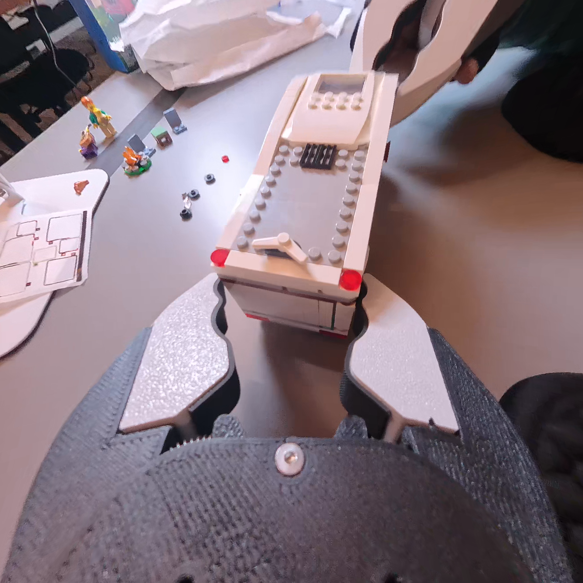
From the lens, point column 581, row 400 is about 11.2 cm away.
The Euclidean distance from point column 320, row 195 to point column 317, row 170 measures 1.8 cm.
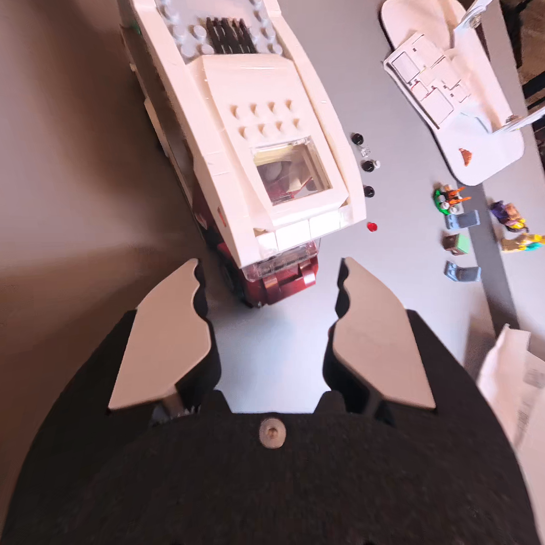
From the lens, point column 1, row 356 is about 11.7 cm away.
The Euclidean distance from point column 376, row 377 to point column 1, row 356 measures 17.6 cm.
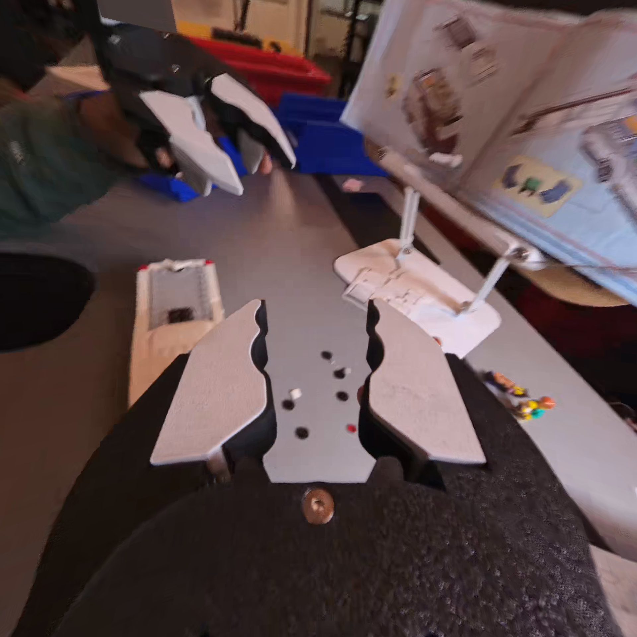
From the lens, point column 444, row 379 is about 8.2 cm away.
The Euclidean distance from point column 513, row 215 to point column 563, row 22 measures 13.2 cm.
